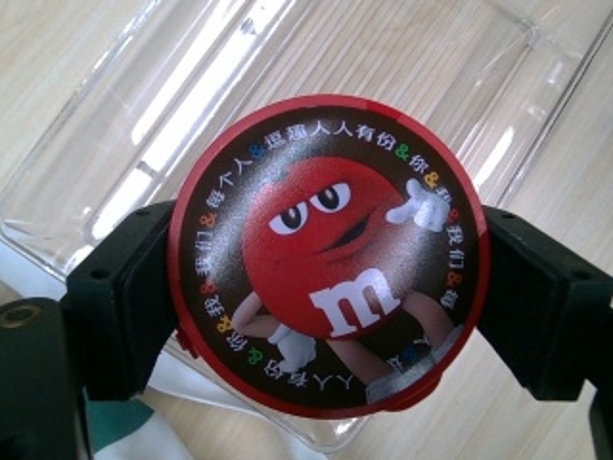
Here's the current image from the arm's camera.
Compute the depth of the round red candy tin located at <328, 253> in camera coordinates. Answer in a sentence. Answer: I'd estimate 8.4 centimeters.
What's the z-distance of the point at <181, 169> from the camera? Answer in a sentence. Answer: I'd estimate 23.2 centimeters.
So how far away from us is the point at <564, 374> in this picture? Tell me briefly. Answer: About 7.7 centimeters.
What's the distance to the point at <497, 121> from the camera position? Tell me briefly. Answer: Depth: 25.2 centimeters.
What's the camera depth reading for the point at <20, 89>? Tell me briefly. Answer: Around 22.7 centimeters.
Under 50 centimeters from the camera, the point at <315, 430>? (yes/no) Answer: Yes.
